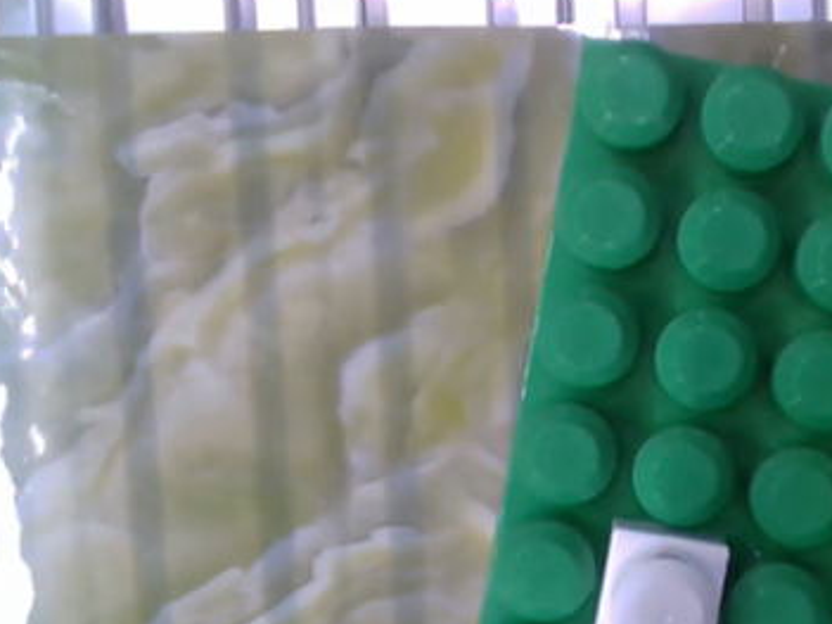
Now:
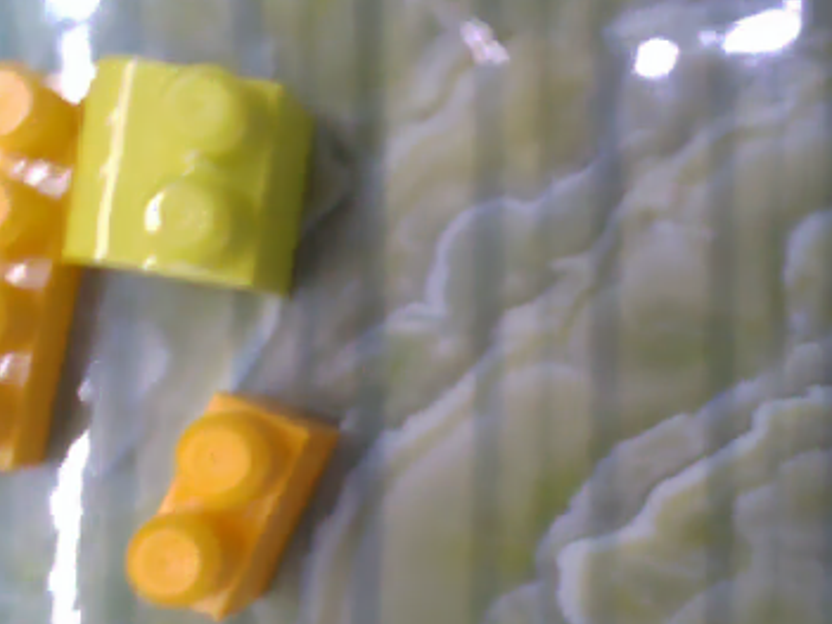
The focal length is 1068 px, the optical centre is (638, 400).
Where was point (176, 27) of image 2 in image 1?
out of view
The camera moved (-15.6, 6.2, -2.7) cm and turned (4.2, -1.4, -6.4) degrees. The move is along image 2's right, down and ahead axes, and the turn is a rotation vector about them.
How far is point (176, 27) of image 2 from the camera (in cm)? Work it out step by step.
Same point in image 1: out of view, so can't triangulate
Depth ≈ 35.5 cm
